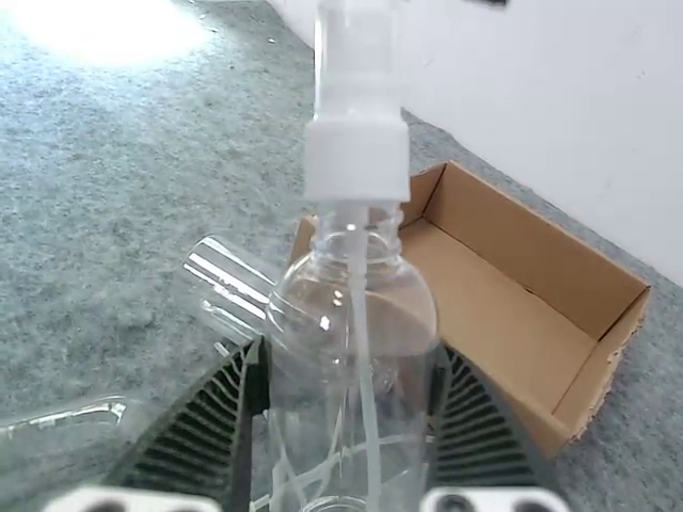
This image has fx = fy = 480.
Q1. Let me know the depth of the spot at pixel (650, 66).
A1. 0.365 m.

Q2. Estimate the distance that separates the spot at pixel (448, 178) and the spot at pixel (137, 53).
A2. 0.324 m.

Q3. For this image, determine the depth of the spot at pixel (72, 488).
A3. 0.172 m.

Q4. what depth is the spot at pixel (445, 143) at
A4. 0.488 m.

